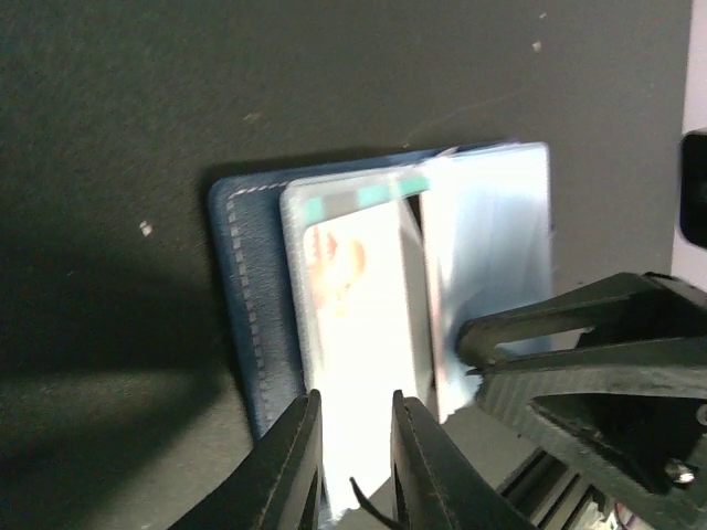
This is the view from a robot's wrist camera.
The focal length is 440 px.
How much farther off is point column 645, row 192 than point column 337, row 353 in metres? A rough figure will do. 0.32
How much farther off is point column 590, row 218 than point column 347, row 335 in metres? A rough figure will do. 0.18
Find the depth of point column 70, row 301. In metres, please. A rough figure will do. 0.08
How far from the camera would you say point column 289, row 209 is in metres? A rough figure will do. 0.10
